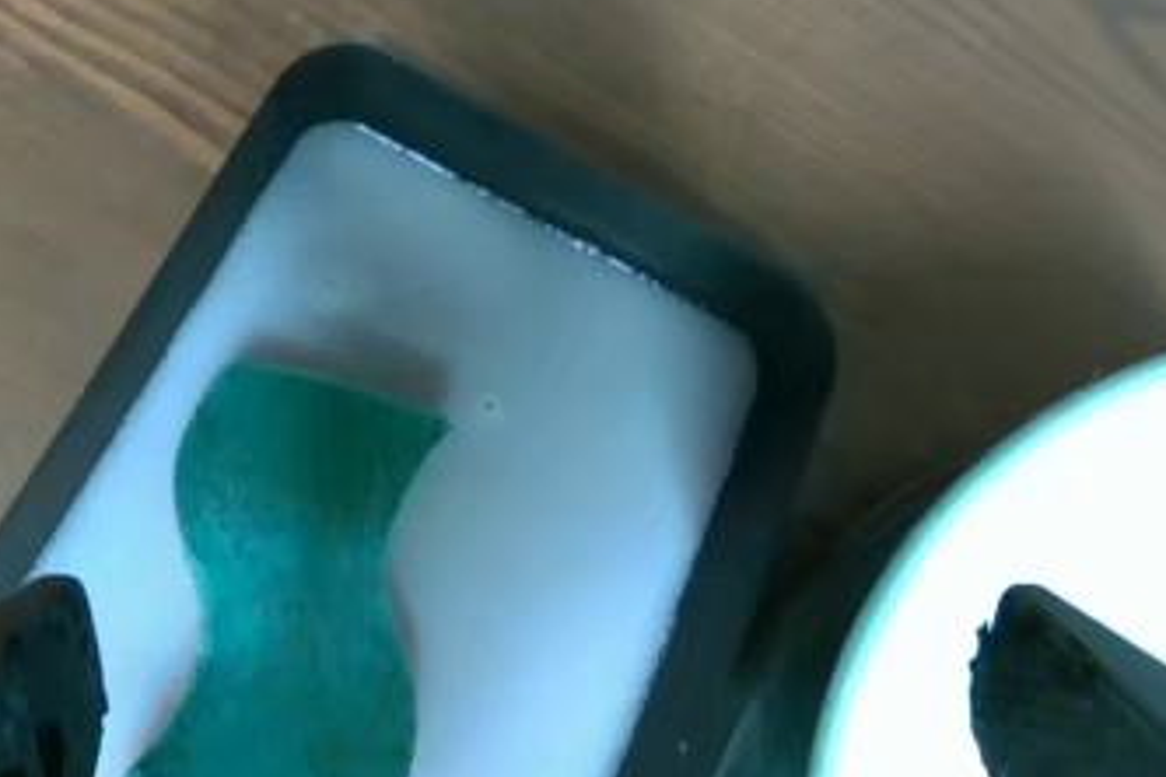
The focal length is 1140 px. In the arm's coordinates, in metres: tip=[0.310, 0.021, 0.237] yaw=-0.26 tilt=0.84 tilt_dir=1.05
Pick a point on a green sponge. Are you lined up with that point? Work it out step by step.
Green sponge: at (278, 757)
Where the gripper would land if lowered vertically: (291, 646)
Error right in the image ≈ -0.001 m
Error up in the image ≈ -0.026 m
Image right, in the arm's axes = (cos(yaw), sin(yaw)) = (cos(-0.26), sin(-0.26)) = (0.966, -0.257)
Image up, in the arm's axes = (-sin(yaw), cos(yaw)) = (0.257, 0.966)
Move = error right × image right + error up × image up = -0.001 × (0.966, -0.257) + (-0.026) × (0.257, 0.966) = (-0.008, -0.025) m
Target = tip + move = (0.310, 0.021) + (-0.008, -0.025) = (0.302, -0.004) m
Length of the move = √((-0.008)² + (-0.025)²) = 0.026 m
Lined up (within 0.02 m)? 0.026 ≥ 0.02, so no
